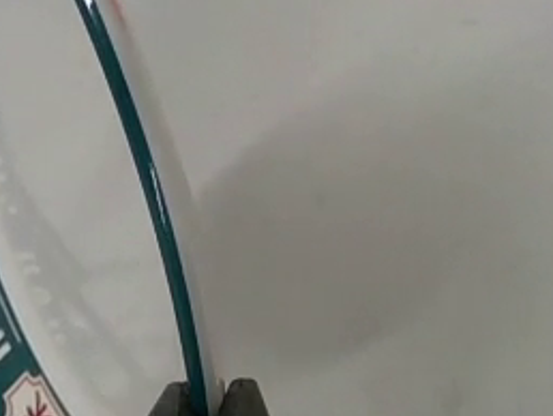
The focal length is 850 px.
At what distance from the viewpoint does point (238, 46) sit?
0.376 m

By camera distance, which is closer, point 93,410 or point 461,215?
point 93,410

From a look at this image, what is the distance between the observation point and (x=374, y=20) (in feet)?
1.086

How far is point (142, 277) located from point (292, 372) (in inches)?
5.50

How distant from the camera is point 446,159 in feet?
0.997

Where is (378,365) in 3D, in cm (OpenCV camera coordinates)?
(3.8, 5.9, 31.3)

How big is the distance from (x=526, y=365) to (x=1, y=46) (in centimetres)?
18.8

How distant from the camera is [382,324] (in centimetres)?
31.4

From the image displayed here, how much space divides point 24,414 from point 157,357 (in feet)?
0.227

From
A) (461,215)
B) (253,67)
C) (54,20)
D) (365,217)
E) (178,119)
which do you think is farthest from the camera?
(178,119)

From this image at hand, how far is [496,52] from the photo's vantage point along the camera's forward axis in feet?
0.972

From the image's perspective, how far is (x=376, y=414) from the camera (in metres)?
0.311

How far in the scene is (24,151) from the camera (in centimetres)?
23.9

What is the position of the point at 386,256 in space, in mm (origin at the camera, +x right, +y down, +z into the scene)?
(41, 18, 316)

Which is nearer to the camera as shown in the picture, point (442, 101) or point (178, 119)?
point (442, 101)

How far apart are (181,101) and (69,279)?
17.3 centimetres

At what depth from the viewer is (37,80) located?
8.73 inches

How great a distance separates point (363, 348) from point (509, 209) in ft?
0.249

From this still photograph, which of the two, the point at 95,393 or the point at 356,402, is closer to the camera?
the point at 95,393

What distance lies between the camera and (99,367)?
237mm

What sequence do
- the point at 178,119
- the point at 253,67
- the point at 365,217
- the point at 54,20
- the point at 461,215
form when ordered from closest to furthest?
1. the point at 54,20
2. the point at 461,215
3. the point at 365,217
4. the point at 253,67
5. the point at 178,119

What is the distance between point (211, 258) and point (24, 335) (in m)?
0.126

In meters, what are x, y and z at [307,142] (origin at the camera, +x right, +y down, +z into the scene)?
(0.012, -0.026, 0.346)
